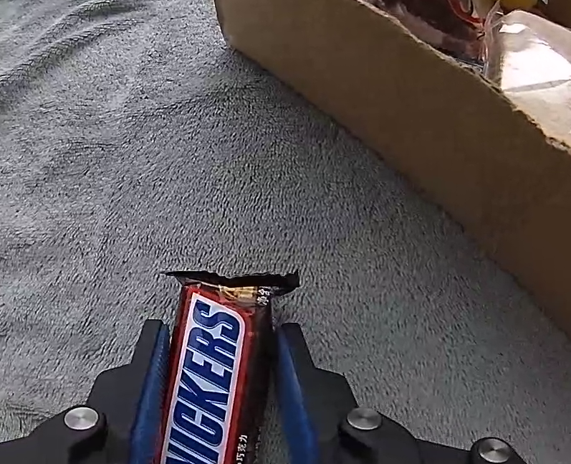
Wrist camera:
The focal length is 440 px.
Going by depth from the camera, is point [243, 221] the nearer one relative to point [507, 424]? Nope.
nearer the camera? the cardboard box at [465, 128] or point [492, 305] The nearer one is the cardboard box at [465, 128].
Taking 10 cm as the threshold, is point [12, 320] beyond it from the camera? Yep.
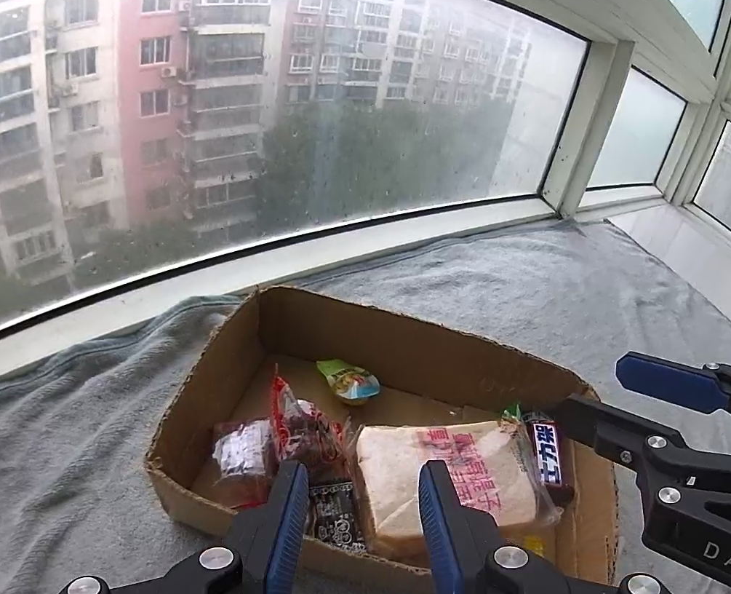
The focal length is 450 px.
Going by depth from the camera, is the shallow cardboard box at [409, 340] the nearer one relative to the red packet at [300, 427]? Nope.
nearer the camera? the jelly cup at [350, 380] or point [615, 282] The nearer one is the jelly cup at [350, 380].
Taking 70 cm as the threshold, is point [294, 28] beyond it from the camera? Nope.
